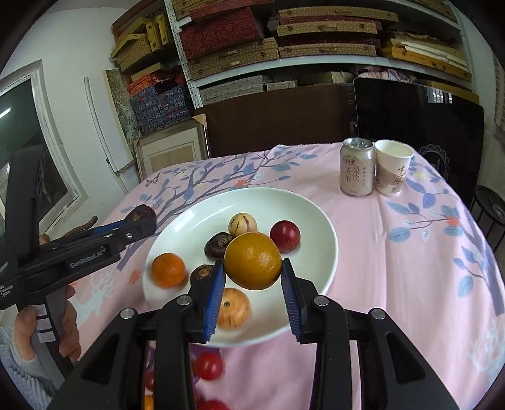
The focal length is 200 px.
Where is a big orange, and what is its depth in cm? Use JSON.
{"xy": [253, 262], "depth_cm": 10.8}
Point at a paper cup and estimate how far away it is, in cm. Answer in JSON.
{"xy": [393, 155], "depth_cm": 23.1}
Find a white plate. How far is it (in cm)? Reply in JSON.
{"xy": [186, 235], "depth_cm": 30.3}
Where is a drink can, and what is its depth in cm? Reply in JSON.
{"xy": [356, 151], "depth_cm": 26.3}
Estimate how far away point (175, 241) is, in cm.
29.1
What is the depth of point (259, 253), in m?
0.11
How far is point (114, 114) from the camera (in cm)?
102.4
